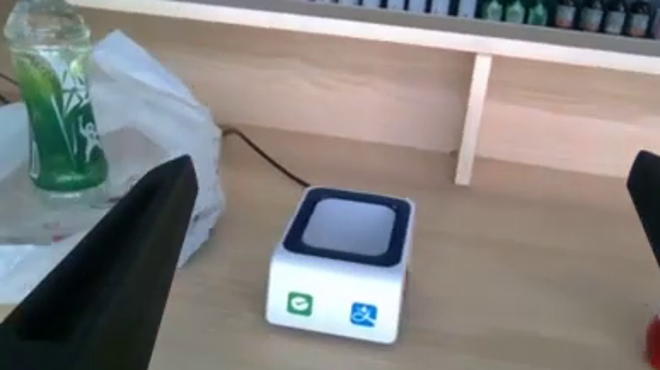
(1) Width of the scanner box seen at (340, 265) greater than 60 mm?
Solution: yes
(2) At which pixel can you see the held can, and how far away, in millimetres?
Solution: I don't see any held can in this image.
